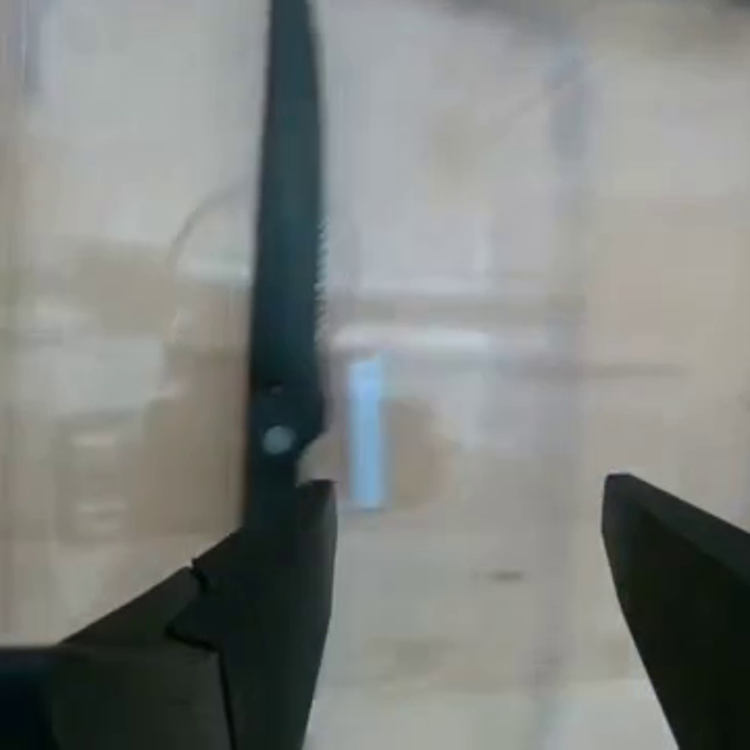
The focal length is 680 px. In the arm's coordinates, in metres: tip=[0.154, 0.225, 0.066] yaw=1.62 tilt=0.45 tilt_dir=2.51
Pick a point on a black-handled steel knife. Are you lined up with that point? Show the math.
Black-handled steel knife: at (286, 251)
Where the gripper would land: (364, 455)
Offset right in the image ~ -0.020 m
Offset up in the image ~ 0.051 m
Image right, in the arm's axes = (cos(yaw), sin(yaw)) = (cos(1.62), sin(1.62)) = (-0.049, 0.999)
Image up, in the arm's axes = (-sin(yaw), cos(yaw)) = (-0.999, -0.049)
Move = offset right * image right + offset up * image up = -0.020 * (-0.049, 0.999) + 0.051 * (-0.999, -0.049) = (-0.050, -0.022) m
Target = tip + move = (0.154, 0.225) + (-0.050, -0.022) = (0.104, 0.203) m
Length of the move = sqrt((-0.050)**2 + (-0.022)**2) = 0.055 m
Lined up (within 0.02 m)? 0.055 >= 0.02, so no
